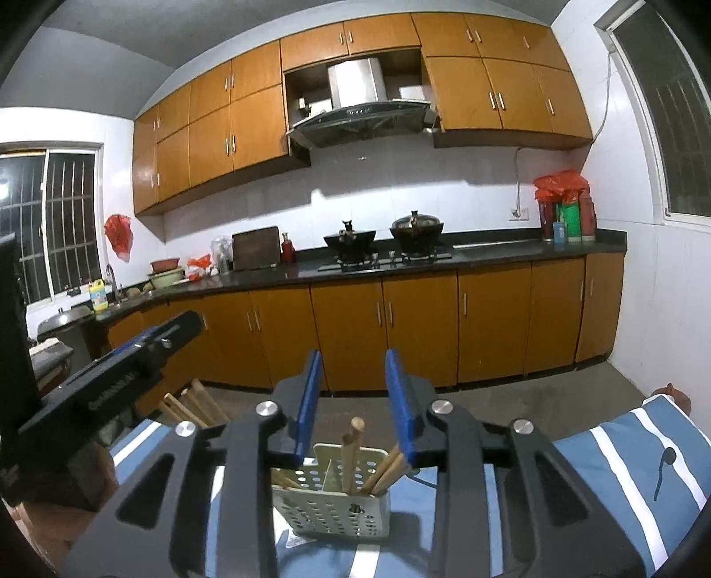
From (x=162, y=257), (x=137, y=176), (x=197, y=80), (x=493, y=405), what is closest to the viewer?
(x=493, y=405)

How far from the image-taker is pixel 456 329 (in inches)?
53.31

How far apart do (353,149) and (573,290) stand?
66.62 inches

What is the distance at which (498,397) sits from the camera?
130.2cm

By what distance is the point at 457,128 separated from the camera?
127.3cm

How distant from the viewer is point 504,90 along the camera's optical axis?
3.723 feet

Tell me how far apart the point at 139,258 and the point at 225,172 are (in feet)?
4.05

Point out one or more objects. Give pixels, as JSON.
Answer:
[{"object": "blue-and-white striped cloth", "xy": [622, 463]}]

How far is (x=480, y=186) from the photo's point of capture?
5.432 ft

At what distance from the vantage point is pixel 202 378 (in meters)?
1.78

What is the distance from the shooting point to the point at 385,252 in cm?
164.9

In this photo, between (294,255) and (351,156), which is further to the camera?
(294,255)

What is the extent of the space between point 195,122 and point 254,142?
2.095 ft

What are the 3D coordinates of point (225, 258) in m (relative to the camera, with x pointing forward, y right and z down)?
(2.025, -1.033, -0.250)

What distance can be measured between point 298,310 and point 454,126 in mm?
1376

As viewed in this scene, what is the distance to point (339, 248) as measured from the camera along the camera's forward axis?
5.157ft

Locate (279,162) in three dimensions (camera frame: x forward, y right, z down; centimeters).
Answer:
(160.2, -48.6, -83.6)

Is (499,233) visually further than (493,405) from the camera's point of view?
Yes
